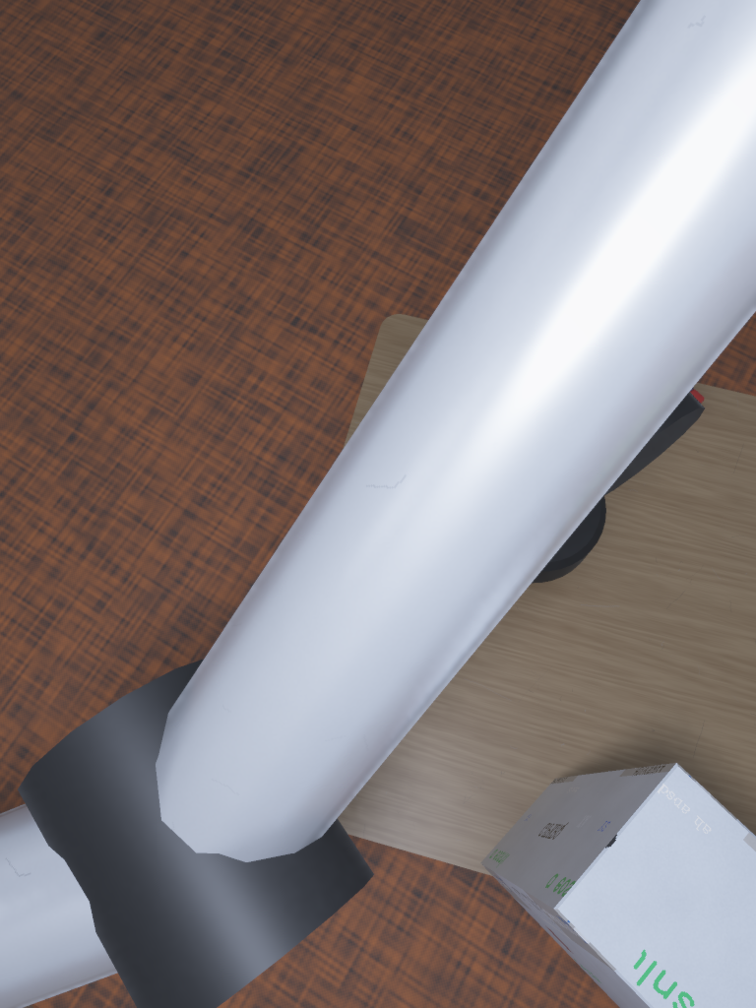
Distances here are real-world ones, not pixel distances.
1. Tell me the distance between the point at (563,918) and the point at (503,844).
186 mm
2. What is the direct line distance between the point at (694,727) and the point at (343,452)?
390 mm
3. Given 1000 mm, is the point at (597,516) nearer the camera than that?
yes
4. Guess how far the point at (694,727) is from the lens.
480 mm
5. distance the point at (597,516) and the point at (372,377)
170 mm
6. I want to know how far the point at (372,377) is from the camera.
553 mm
